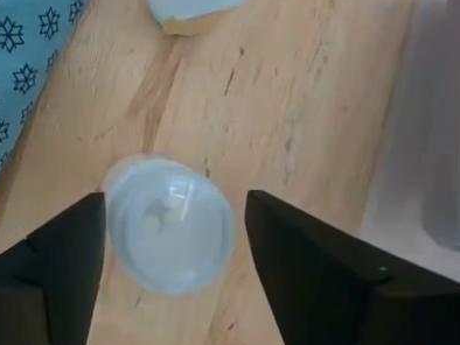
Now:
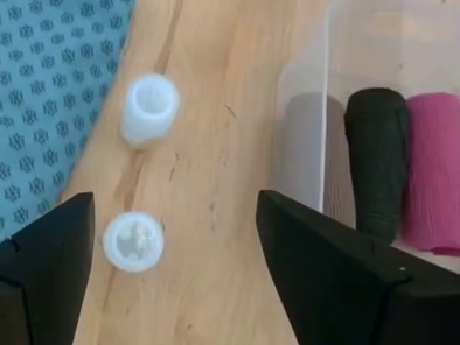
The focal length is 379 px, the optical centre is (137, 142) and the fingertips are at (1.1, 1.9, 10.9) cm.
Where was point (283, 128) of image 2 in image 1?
[432, 15]
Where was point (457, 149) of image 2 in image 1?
out of view
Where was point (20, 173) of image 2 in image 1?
out of view
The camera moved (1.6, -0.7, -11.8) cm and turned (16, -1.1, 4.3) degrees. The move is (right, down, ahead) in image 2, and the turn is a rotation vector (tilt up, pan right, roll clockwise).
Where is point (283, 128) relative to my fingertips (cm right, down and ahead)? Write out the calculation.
Match in image 1: (432, 15)
Lens distortion: small
Without the rotation = (432, 15) rotated by (-16, 1.1, -4.3) degrees = (420, 104)
Parallax in x = 420 − 283 = 137 px
Pixels from centre = 420 − 137 = 283 px
Depth = (focal length × move right − pixels from centre × move ahead) / parallax = (379 × 1.6 − 283 × (-11.8)) / 137 = (606.4 − (-3339.4)) / 137 = 3945.8 / 137 = 28.8 cm
Right of the camera = (x − centre x) × depth / focal length = (283 − 137) × 28.8 / 379 = 11.1 cm
Down from the camera = (y − centre y) × depth / focal length = (128 − 142) × 28.8 / 379 = -1.1 cm
Offset = (right, down, depth) − fingertips = (11.1, -1.1, 28.8) − (1.1, 1.9, 10.9) = (10.0, -3.0, 17.9) cm
Between the fingers? no
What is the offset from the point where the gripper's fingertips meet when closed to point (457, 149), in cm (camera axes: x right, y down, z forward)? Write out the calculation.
Match in image 1: out of view, so can't triangulate
Estimated depth ≈ 25.0 cm
Right of the camera ≈ 21.4 cm
Down from the camera ≈ 0.5 cm
Offset = (right, down, depth) − fingertips = (21.4, 0.5, 25.0) − (1.1, 1.9, 10.9) = (20.3, -1.4, 14.1) cm
Between the fingers? no
